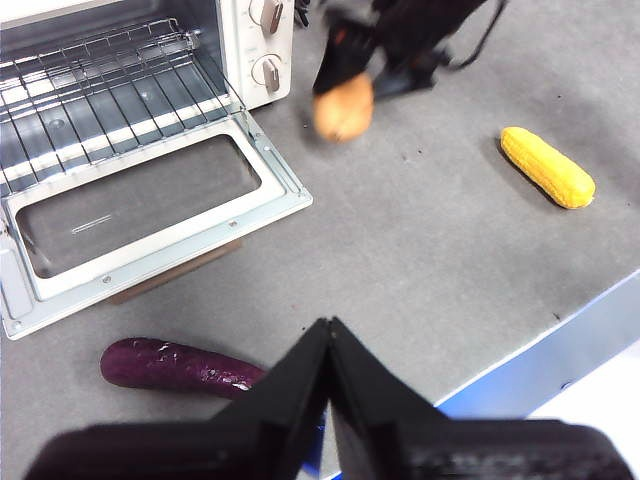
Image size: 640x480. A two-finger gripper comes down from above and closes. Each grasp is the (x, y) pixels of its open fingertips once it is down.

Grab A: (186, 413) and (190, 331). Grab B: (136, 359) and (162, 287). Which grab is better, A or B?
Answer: A

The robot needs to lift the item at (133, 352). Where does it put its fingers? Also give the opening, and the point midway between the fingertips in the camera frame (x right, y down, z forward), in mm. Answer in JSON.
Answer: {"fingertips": [[174, 405], [191, 337]], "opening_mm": 61, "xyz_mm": [-131, 118, 413]}

